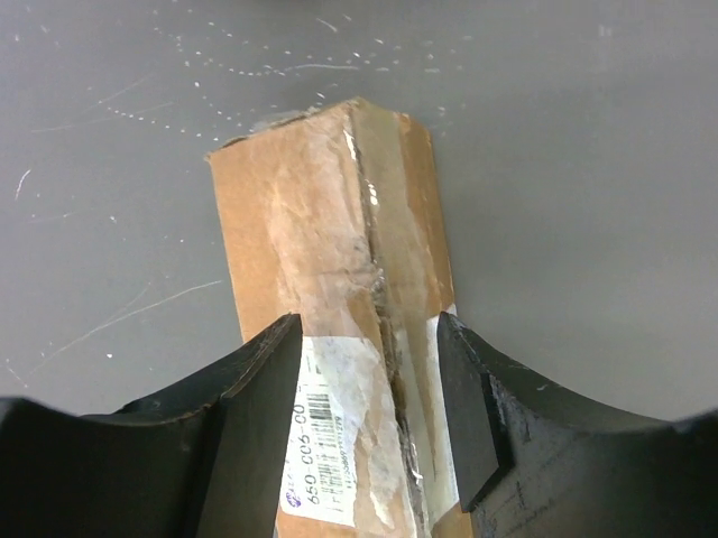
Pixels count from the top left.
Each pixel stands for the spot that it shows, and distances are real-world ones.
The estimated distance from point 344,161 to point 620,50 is 0.119 m.
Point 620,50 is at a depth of 0.169 m.
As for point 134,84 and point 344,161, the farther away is point 134,84.
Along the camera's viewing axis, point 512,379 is 0.089 m out.
